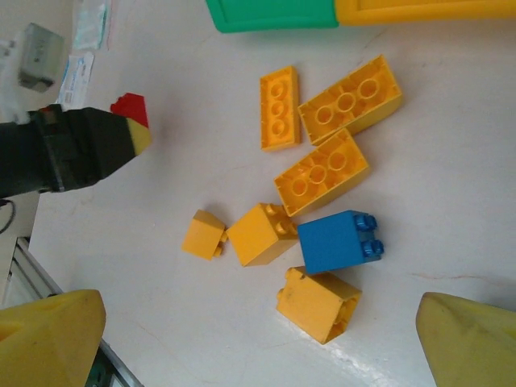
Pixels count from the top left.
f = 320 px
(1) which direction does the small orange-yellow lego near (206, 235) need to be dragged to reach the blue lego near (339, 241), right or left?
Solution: right
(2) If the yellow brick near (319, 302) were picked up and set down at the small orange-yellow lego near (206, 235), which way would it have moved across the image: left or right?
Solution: left
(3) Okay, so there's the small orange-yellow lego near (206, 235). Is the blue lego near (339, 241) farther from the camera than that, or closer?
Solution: closer
